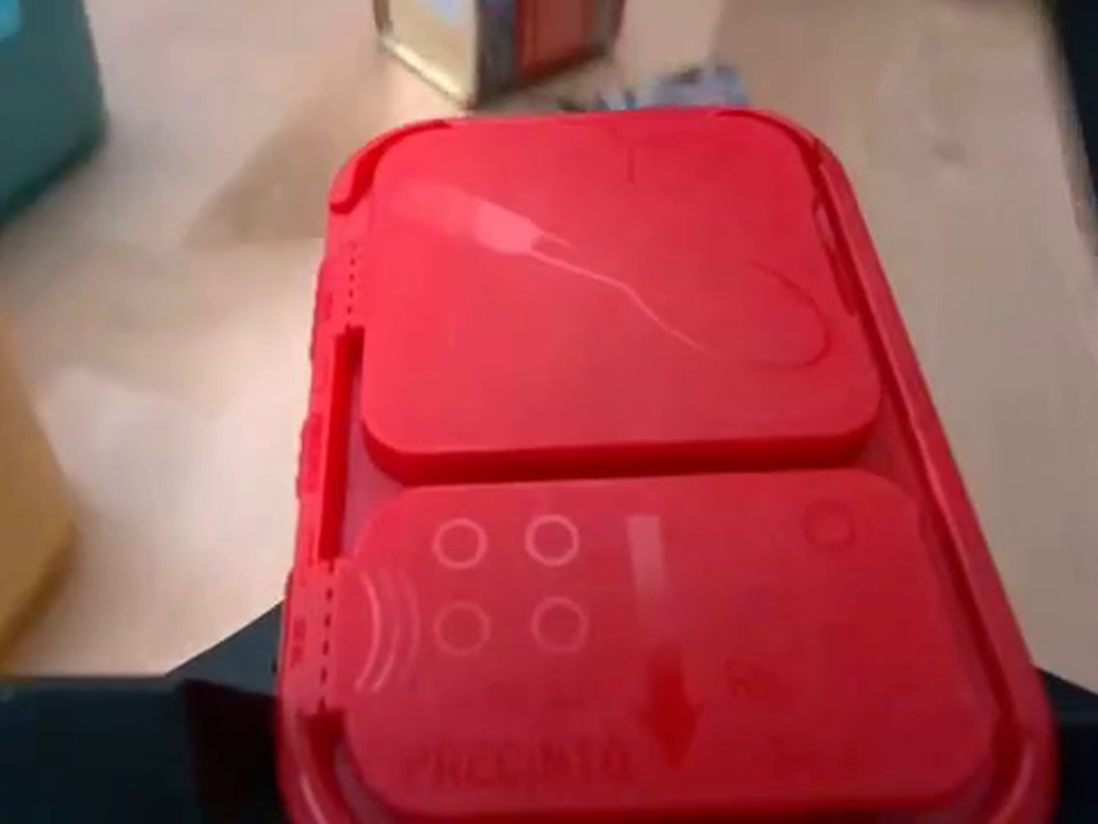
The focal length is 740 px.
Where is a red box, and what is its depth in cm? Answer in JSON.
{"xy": [650, 609], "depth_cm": 5.2}
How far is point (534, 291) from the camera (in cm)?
6.8
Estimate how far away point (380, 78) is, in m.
0.31
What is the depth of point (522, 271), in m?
0.07
